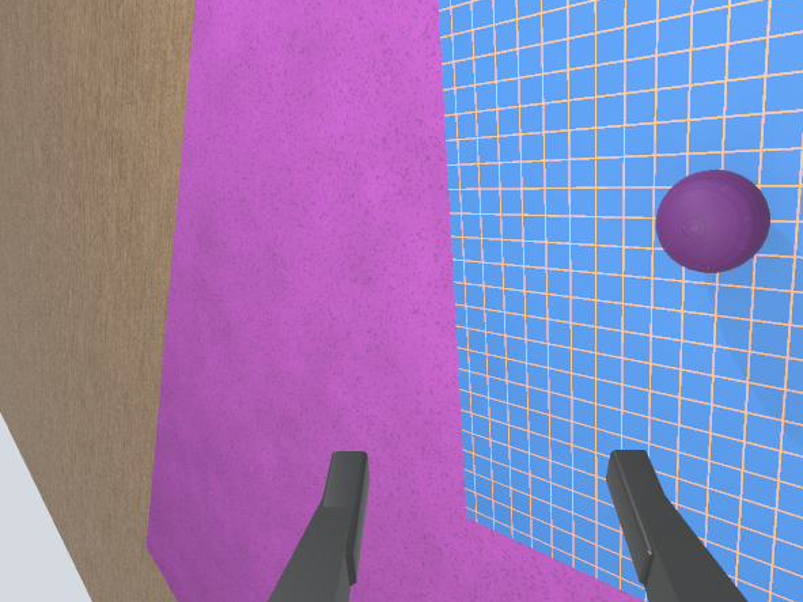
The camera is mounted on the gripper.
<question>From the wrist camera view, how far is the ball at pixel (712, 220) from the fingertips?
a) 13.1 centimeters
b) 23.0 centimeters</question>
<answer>a</answer>
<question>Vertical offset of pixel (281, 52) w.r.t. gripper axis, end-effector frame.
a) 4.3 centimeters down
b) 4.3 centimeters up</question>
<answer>b</answer>
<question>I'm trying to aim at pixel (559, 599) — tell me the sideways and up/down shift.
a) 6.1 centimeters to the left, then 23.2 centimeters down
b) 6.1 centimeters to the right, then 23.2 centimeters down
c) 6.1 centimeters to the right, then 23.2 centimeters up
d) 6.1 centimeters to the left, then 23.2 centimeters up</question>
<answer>b</answer>
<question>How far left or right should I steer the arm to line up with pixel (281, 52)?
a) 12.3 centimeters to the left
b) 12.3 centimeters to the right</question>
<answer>a</answer>
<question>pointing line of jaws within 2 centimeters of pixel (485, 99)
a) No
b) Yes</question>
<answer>a</answer>
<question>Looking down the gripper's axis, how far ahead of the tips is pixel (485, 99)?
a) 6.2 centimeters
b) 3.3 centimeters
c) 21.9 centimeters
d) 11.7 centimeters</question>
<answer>c</answer>
